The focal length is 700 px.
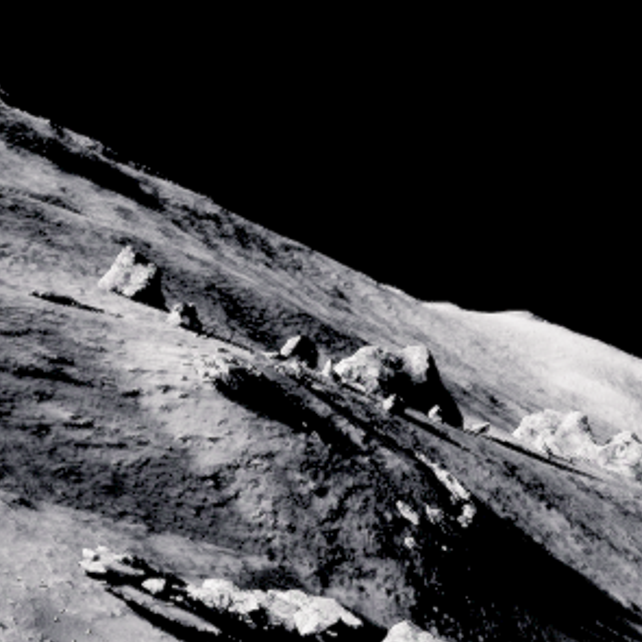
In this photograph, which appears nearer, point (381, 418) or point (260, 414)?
point (260, 414)

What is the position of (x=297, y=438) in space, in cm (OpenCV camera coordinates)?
(-101, 454, 2638)

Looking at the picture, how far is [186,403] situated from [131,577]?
16645mm

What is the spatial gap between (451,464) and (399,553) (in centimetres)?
2248

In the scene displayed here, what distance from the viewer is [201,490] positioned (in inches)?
703

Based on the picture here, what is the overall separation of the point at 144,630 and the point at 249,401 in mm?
20670

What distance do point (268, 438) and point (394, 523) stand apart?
522 cm

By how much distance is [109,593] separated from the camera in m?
7.79

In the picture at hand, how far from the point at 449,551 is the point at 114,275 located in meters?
48.7

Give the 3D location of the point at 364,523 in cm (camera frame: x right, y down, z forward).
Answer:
(131, 659, 2255)

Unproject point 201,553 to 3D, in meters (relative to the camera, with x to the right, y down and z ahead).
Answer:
(-2.34, 4.50, 13.14)

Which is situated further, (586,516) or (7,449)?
(586,516)

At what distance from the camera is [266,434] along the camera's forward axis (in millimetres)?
24985

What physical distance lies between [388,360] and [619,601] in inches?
1539

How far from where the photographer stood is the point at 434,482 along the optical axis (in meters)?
32.3

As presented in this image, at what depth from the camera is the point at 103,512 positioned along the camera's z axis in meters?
13.0

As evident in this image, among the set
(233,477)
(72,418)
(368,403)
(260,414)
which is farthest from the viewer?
(368,403)

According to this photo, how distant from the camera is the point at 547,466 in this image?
69.5m

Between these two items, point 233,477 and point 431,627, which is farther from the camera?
point 233,477

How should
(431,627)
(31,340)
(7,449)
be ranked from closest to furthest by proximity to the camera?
(7,449)
(431,627)
(31,340)

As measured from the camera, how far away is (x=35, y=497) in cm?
1180

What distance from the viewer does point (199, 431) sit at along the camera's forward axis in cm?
2199

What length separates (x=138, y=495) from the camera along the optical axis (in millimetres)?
14858
